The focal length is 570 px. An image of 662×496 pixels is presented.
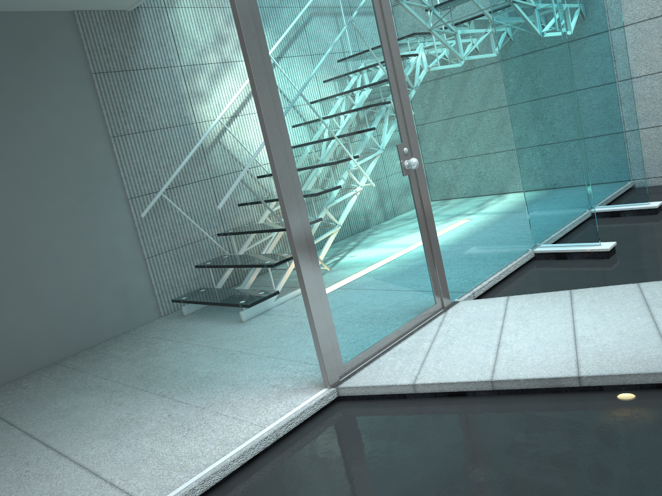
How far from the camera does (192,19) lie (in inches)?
162

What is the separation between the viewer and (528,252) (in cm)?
333

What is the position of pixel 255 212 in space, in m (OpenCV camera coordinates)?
(-0.59, -0.12, 4.42)

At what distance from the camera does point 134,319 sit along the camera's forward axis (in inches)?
145

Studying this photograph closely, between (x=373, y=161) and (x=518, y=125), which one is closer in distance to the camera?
(x=373, y=161)

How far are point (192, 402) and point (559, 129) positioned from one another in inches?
91.4

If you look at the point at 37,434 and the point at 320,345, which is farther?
the point at 37,434

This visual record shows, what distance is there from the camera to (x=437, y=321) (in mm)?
2564

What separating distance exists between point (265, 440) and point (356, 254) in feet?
2.58

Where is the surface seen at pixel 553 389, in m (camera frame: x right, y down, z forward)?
(0.72, 0.52, 1.86)

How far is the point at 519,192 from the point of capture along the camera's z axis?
3.30 meters

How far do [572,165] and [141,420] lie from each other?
97.7 inches

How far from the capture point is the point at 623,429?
5.21ft

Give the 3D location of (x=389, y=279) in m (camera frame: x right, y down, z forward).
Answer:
(0.25, 0.22, 2.43)

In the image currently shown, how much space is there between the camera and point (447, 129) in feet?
9.19

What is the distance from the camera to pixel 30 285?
3.26 metres

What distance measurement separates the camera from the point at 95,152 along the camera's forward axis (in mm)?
3567

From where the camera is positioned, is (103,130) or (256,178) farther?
(256,178)

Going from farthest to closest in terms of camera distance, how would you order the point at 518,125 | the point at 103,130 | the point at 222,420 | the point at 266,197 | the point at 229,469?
1. the point at 266,197
2. the point at 103,130
3. the point at 518,125
4. the point at 222,420
5. the point at 229,469

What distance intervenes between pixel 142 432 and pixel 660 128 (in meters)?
4.29

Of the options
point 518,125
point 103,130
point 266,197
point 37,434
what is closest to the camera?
point 37,434

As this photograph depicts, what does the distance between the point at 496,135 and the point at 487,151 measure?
142mm

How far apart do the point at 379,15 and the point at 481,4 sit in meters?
0.92
